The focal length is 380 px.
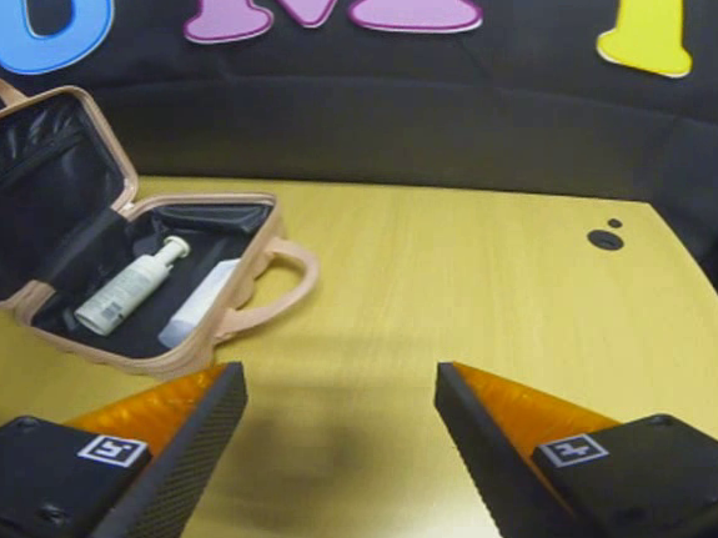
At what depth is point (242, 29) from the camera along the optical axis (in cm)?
36.4

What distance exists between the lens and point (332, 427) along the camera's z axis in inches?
11.01

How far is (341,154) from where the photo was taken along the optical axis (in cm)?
55.2

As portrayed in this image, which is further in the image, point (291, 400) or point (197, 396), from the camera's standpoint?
point (291, 400)

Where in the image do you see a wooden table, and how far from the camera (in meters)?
(433, 291), 0.410 meters

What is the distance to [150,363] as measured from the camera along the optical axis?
256mm

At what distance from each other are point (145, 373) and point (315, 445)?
0.16 metres

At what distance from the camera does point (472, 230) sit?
0.50 metres

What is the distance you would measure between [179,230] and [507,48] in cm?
53.0

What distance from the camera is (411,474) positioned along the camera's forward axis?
24.2 centimetres

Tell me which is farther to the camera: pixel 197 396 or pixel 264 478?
pixel 264 478

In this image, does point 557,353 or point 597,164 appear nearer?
point 557,353

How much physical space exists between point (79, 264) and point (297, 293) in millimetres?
278

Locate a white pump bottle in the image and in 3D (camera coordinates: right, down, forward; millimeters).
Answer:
(131, 286), at (-239, 25, 347)

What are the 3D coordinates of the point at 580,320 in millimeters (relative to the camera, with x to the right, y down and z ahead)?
(247, 68, 361)

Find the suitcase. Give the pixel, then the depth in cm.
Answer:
[159,335], 32.9 cm

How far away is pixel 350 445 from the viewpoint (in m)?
0.27

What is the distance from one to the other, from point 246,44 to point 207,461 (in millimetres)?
501

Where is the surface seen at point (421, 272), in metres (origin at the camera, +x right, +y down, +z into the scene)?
(0.072, 0.005, 0.434)

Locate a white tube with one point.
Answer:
(196, 305)

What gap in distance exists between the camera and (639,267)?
1.377 ft
